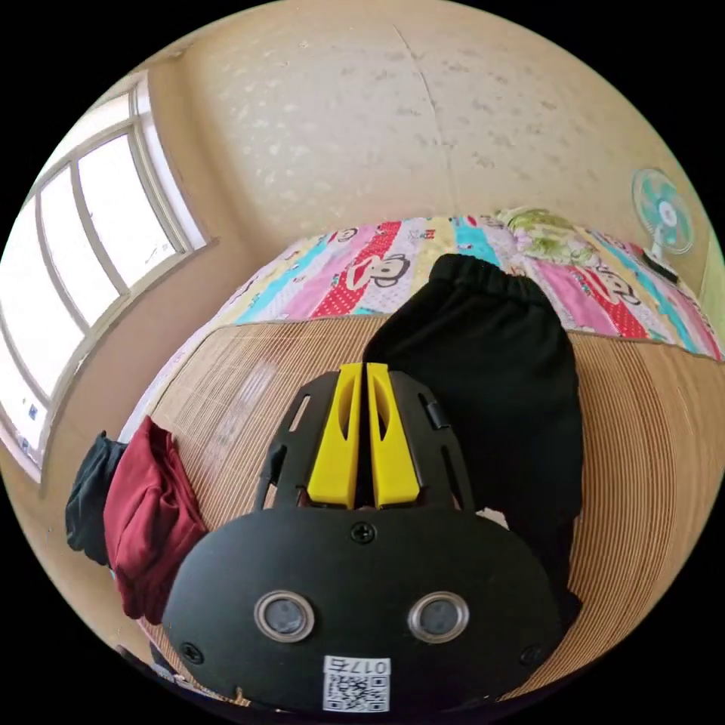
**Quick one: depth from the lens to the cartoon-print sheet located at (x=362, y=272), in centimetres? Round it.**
That's 51 cm.

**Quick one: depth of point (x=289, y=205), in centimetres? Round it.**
That's 84 cm.

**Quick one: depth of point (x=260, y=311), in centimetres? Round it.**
That's 54 cm.

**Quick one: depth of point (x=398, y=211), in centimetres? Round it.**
That's 74 cm.

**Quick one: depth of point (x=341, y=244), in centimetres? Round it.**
That's 73 cm.

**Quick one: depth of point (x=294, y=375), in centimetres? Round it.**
That's 33 cm.

